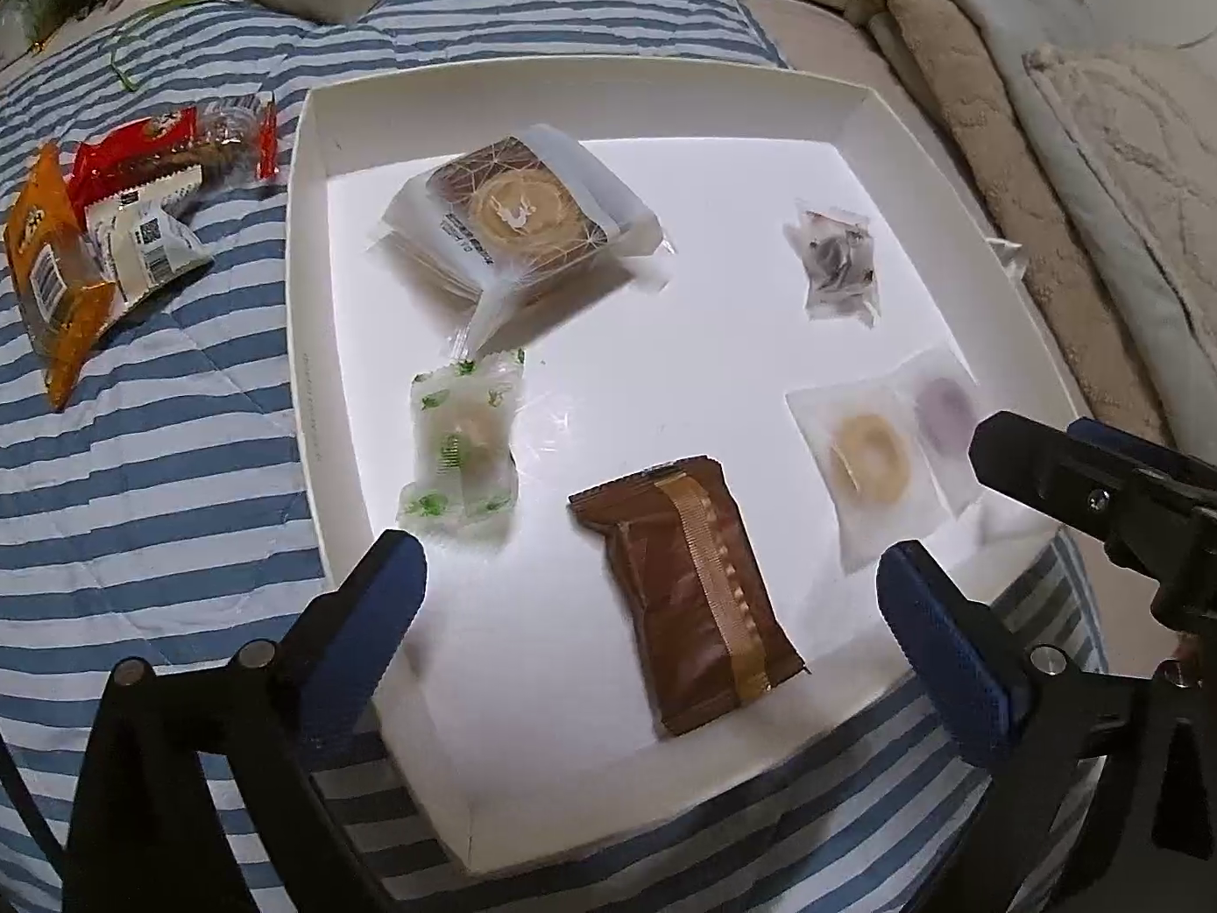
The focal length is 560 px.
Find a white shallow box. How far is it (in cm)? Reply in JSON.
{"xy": [307, 265], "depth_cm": 15.2}
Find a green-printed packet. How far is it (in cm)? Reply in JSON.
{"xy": [465, 445], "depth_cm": 16.2}
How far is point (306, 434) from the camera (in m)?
0.121
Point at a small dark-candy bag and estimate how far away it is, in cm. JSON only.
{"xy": [833, 261], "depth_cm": 24.6}
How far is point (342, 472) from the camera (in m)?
0.141
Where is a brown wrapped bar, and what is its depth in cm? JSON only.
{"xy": [689, 590], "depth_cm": 16.0}
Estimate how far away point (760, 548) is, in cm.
18.8
